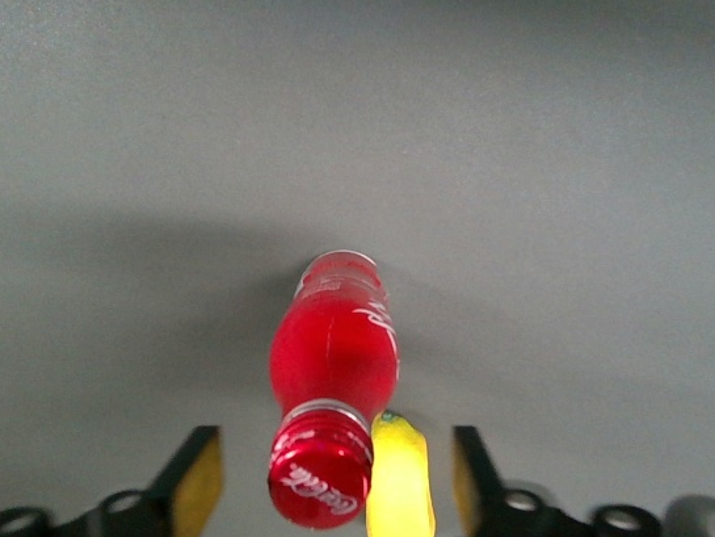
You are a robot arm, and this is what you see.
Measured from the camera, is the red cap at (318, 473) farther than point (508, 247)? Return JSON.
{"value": false}
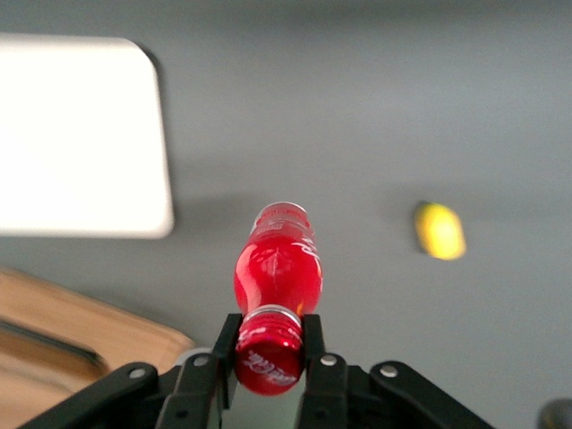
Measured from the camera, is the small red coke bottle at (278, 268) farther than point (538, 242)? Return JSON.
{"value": false}
